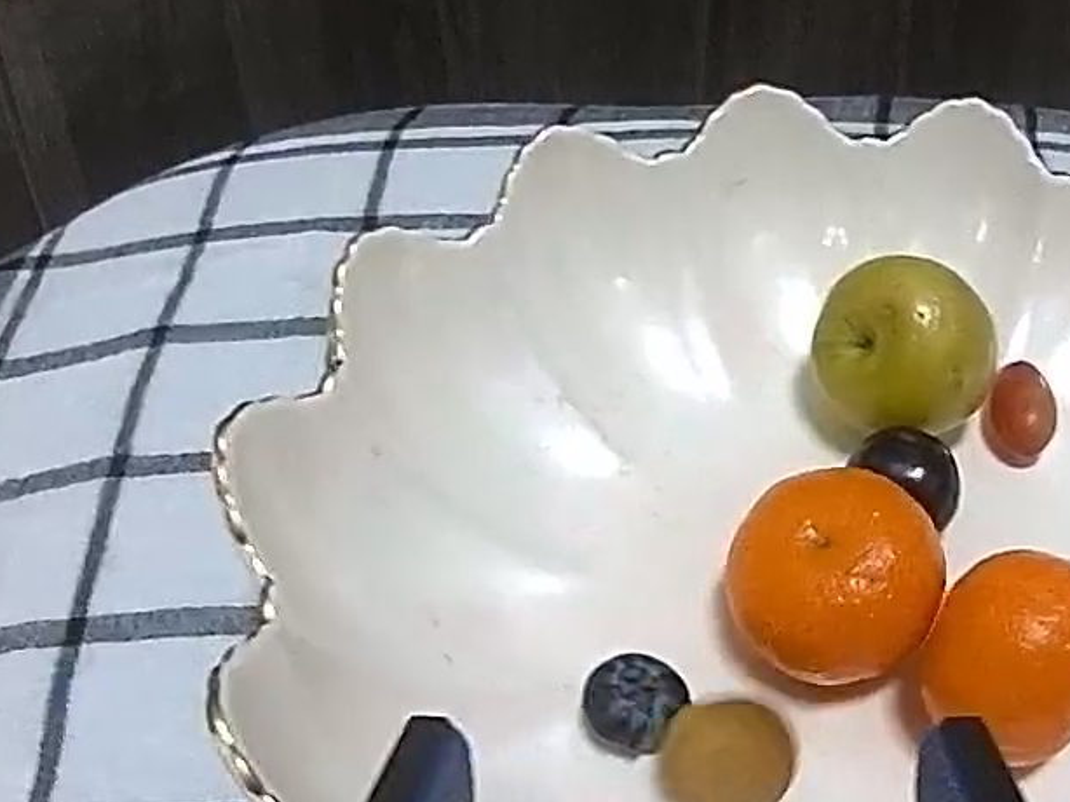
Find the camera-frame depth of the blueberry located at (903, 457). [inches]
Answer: Roughly 10 inches from the viewpoint.
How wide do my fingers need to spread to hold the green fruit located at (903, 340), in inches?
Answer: I'd say 2 inches.
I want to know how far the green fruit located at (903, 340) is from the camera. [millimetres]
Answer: Estimated at 256 millimetres.
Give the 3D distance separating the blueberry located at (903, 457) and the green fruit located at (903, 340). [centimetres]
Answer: Roughly 3 centimetres in a straight line.
